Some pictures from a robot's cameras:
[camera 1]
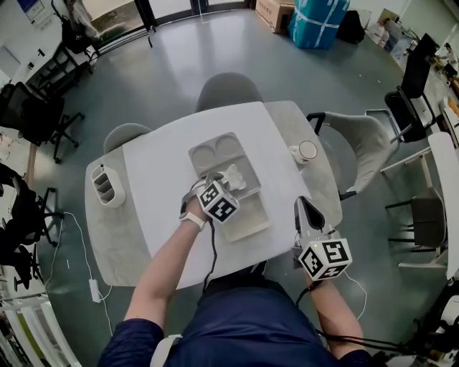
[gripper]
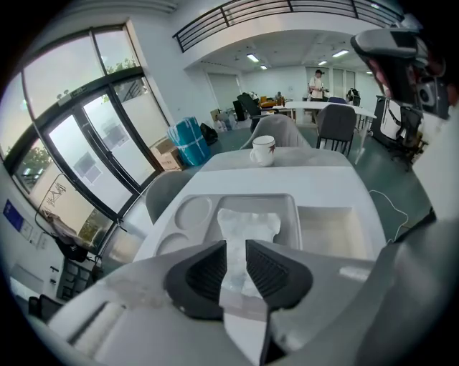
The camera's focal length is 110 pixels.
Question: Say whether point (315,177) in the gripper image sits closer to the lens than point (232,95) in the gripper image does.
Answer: Yes.

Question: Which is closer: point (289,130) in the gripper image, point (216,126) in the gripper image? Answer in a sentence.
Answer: Point (289,130) in the gripper image is closest.

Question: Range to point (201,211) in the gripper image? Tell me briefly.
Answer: Somewhere near 0.21 m.

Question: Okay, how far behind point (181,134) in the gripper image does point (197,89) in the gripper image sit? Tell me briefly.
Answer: 0.95 m.

